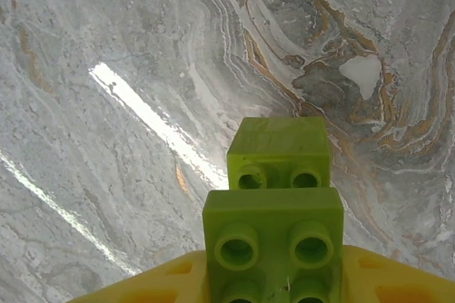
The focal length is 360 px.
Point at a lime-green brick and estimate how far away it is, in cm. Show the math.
Location: (274, 153)
Endpoints: (227, 154), (329, 152)
Apparent size = sqrt((329 - 227)^2 + (154 - 152)^2) = 102 px
Real size ≈ 3.0 cm
Depth = focal length * real size / apparent size = 360 * 3.0 / 102 = 10.6 cm
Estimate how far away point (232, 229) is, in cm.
7.6
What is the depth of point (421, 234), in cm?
19.9
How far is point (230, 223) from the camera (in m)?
0.077
